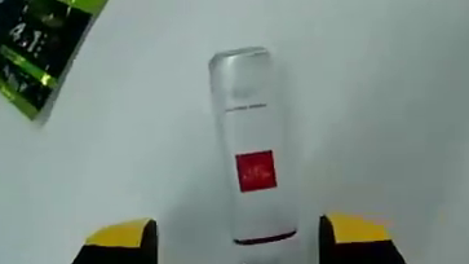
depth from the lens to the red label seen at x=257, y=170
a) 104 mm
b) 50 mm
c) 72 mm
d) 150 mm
a) 104 mm
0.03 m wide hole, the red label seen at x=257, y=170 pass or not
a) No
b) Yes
b) Yes
